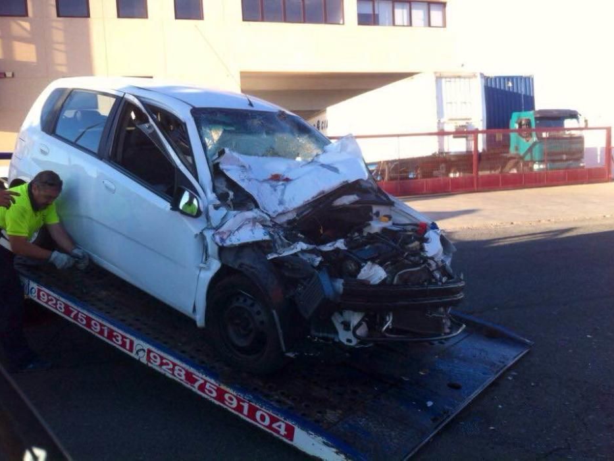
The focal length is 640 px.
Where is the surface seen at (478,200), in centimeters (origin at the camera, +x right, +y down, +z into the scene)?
(477, -83, 1781)

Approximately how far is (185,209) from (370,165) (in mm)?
13265

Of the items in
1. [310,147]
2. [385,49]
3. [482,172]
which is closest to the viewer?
[310,147]

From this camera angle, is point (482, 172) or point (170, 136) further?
point (482, 172)

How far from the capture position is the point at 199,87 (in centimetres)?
565

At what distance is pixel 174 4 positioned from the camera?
21.7 metres

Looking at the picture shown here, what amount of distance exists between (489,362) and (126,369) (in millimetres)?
2895

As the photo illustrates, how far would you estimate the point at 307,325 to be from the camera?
4145 mm

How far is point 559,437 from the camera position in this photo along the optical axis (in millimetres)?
4073

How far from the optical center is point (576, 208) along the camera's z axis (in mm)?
15618

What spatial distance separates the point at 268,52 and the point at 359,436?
68.3 feet

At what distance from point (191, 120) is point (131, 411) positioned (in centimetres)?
213

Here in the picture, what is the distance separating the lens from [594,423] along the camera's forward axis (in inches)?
167

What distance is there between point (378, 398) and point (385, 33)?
2251cm

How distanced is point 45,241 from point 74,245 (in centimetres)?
41

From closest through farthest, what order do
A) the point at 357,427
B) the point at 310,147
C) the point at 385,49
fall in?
the point at 357,427, the point at 310,147, the point at 385,49

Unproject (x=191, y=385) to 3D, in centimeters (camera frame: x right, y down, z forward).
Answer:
(-75, 100, 412)

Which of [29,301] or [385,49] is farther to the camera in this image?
[385,49]

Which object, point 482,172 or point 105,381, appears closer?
point 105,381

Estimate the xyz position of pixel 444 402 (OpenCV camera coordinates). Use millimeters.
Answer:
(936, 1166, 4347)

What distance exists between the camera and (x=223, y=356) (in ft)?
14.1

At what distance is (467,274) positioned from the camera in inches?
329

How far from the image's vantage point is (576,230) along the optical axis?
39.4 feet
